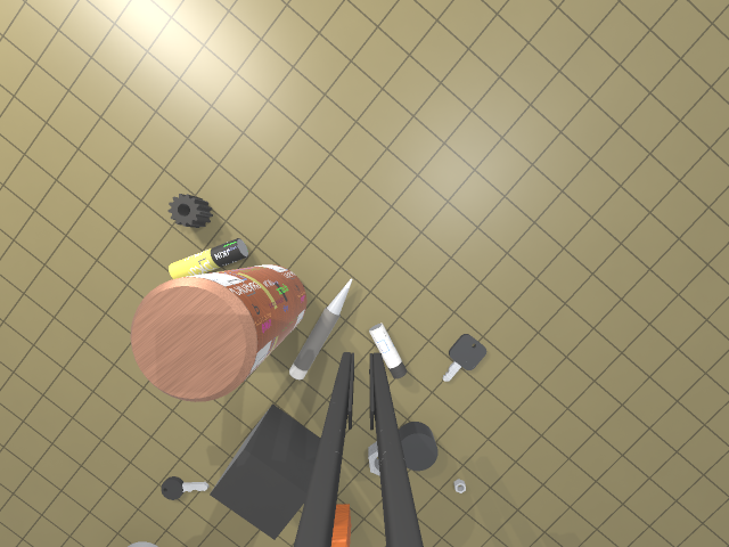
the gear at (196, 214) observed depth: 237 millimeters.
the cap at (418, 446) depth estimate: 253 millimeters.
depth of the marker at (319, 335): 249 millimeters.
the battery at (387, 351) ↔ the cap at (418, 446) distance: 91 millimeters.
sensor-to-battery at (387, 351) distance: 250 millimeters.
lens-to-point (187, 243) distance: 259 millimeters.
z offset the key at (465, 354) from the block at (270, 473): 49 millimeters.
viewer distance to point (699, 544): 275 millimeters.
